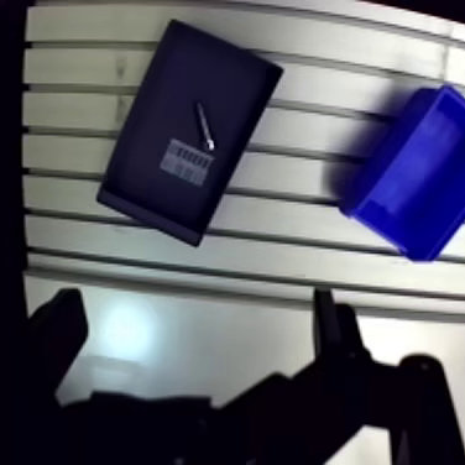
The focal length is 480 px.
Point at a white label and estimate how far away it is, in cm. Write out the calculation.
Location: (186, 162)
Opposite edges: (165, 153), (207, 172)
Apparent span = √((207 - 165)² + (172 - 153)²) = 46 px
Physical span ≈ 5.0 cm
Distance from the camera = focal length × physical span / apparent span = 480 × 5.0 / 46 = 52.2 cm
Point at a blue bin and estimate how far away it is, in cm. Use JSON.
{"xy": [428, 173], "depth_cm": 51.2}
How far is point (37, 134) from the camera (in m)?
0.488
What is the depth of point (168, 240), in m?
0.534
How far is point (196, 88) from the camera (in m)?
0.469
